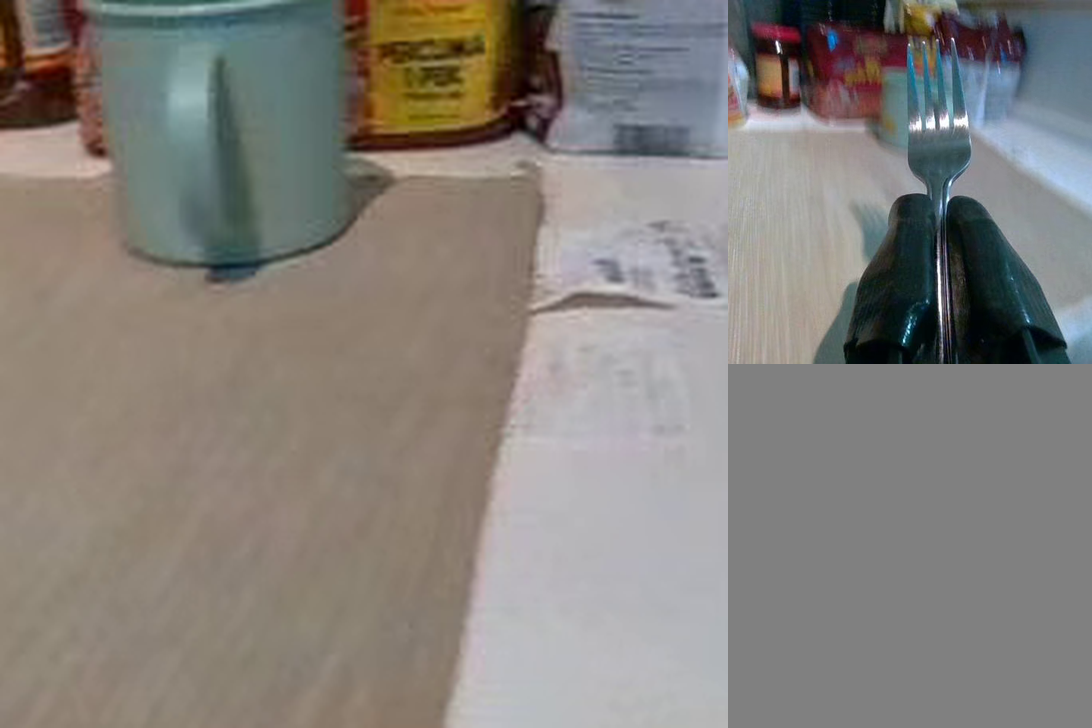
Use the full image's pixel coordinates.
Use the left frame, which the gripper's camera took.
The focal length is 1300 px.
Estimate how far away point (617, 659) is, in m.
0.23
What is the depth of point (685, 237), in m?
0.40
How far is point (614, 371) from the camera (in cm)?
32.9
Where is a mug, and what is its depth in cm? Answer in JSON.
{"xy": [218, 103], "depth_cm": 37.9}
